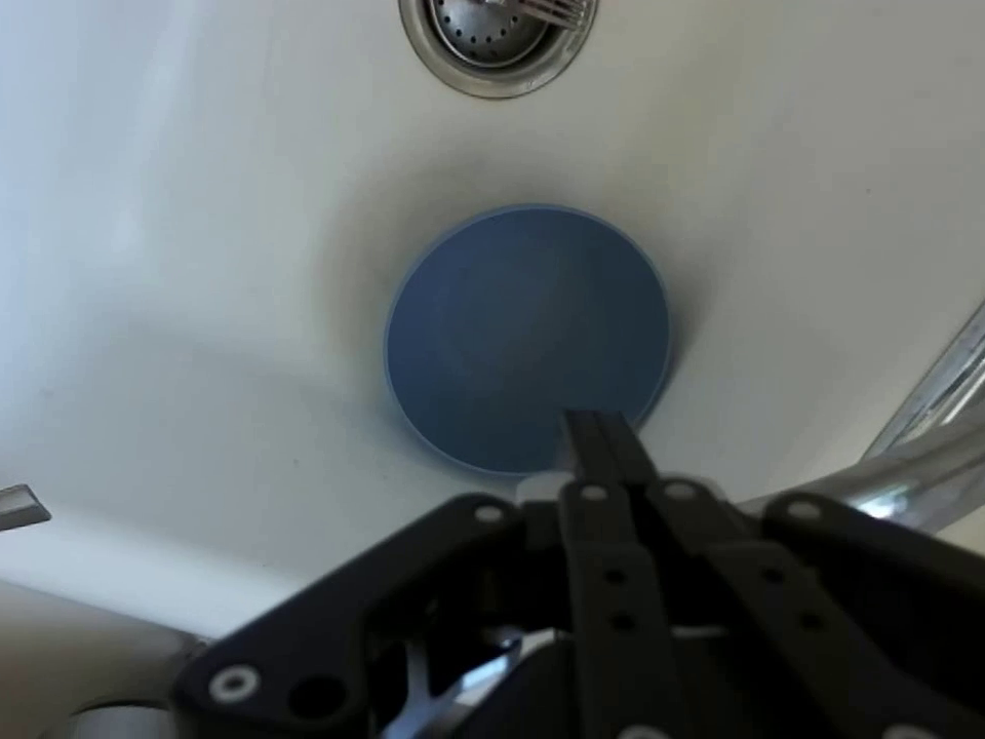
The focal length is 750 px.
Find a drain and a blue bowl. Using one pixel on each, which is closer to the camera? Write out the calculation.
Drain: at (486, 37), depth ≈ 43.7 cm
Blue bowl: at (529, 333), depth ≈ 49.1 cm
Depths: 43.7 < 49.1
Answer: drain
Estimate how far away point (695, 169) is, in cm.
47.1
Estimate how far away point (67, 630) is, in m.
0.36
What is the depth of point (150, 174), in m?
0.43
